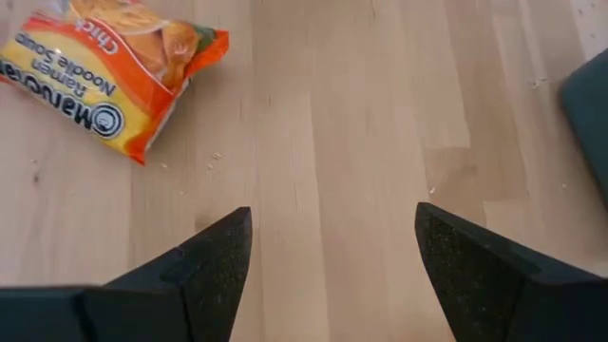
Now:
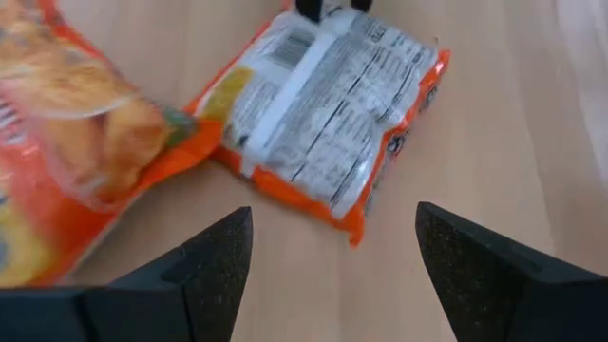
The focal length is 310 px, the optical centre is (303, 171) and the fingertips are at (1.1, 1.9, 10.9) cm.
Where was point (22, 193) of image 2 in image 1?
[124, 81]
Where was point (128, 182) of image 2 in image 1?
[180, 73]
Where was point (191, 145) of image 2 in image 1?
[213, 48]
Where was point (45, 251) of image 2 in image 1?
[143, 117]
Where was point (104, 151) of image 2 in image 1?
[164, 53]
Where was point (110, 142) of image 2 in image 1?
[166, 47]
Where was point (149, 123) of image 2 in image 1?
[186, 35]
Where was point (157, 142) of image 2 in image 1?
[192, 47]
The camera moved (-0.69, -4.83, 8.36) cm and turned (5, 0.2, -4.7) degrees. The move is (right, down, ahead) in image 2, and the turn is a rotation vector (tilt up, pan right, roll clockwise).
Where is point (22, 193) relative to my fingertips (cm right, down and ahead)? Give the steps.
Match in image 1: (124, 81)
Lens distortion: small
Corrected for the turn = (124, 81) rotated by (-5, -0.2, 4.7) degrees = (133, 96)
Parallax in x = 133 - 22 = 111 px
Pixels from centre = 133 - 303 = -170 px
Depth = (focal length × move right - pixels from centre × move ahead) / parallax = (310 × (-0.69) - (-170) × 8.36) / 111 = (-213.9 - (-1421.2)) / 111 = 1207.3 / 111 = 10.9 cm
Right of the camera = (x - centre x) × depth / focal length = (22 - 303) × 10.9 / 310 = -9.9 cm
Down from the camera = (y - centre y) × depth / focal length = (193 - 171) × 10.9 / 310 = 0.8 cm
From the fingertips = (right, down, depth) - fingertips = (-9.9, 0.8, 10.9) - (1.1, 1.9, 10.9) = (-11.0, -1.1, 0.0) cm
Would closing now pinch that exact spot? no
